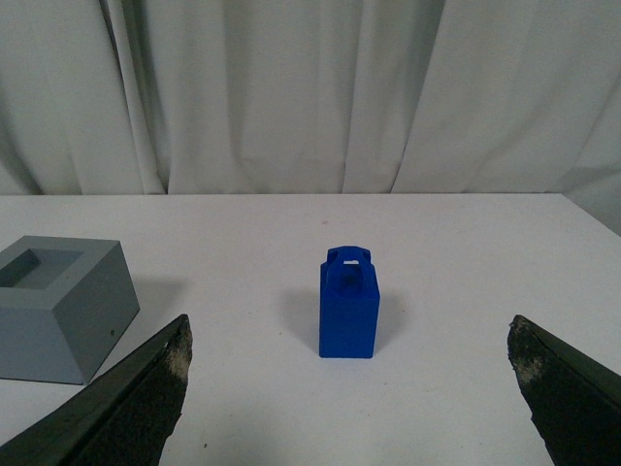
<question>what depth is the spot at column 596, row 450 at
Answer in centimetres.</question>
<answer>7.3 cm.</answer>
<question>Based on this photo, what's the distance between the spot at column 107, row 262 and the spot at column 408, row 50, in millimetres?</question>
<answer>About 415 mm, straight-line.</answer>
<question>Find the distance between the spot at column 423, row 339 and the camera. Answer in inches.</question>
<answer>It's about 13.5 in away.</answer>
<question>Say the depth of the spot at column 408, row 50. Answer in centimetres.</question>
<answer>The camera is 47.5 cm from the spot at column 408, row 50.</answer>
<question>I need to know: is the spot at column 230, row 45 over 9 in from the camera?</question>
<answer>Yes</answer>
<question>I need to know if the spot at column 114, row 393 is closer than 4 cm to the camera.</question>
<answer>No</answer>
